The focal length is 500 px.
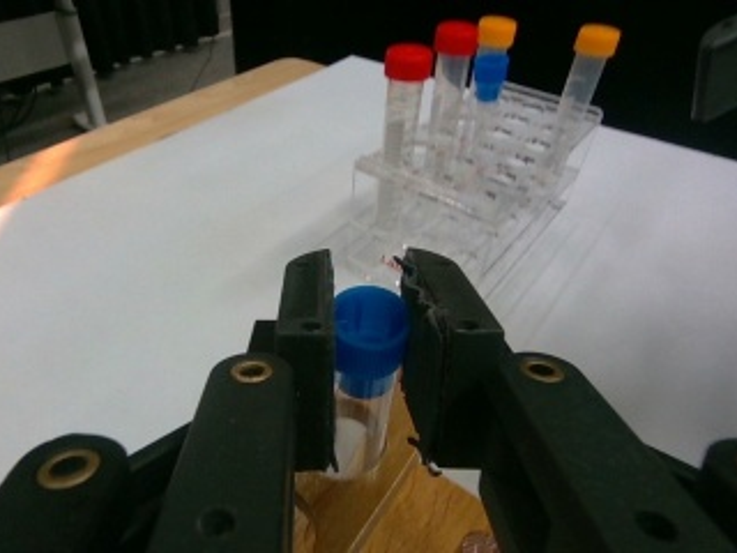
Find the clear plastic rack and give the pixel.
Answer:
(489, 173)

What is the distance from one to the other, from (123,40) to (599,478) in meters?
2.497

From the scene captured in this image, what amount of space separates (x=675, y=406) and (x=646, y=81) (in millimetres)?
701

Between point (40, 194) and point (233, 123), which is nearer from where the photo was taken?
point (40, 194)

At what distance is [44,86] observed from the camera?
1886mm

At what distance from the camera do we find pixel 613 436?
0.060m

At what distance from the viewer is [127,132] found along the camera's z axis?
45.5cm

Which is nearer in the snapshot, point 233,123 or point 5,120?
point 233,123

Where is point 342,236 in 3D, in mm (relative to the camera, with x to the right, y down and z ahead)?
(-18, -26, 329)

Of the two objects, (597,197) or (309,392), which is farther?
(597,197)

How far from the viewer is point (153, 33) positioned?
2160 millimetres

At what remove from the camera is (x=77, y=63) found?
149.4cm

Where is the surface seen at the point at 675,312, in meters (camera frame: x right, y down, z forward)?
(0.173, 0.020, 0.299)

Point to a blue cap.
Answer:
[369,335]

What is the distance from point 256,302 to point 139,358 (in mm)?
68

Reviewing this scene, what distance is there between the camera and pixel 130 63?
217.7 cm

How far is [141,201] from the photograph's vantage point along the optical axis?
340 mm

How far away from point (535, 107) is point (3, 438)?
34.3 centimetres

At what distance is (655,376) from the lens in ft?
0.860
